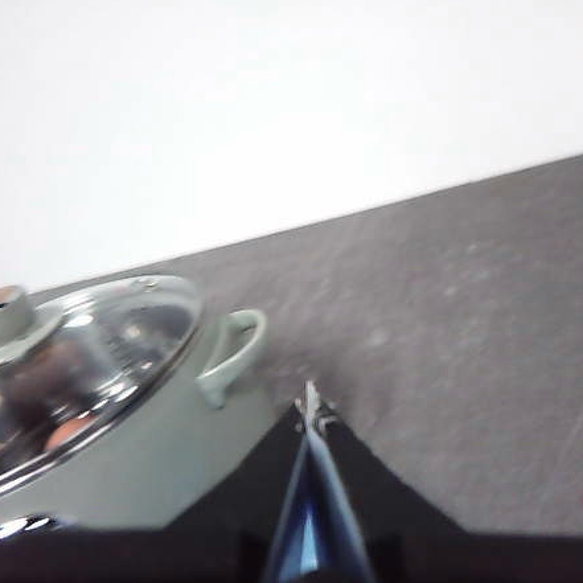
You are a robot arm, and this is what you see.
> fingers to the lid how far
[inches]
15.3 inches
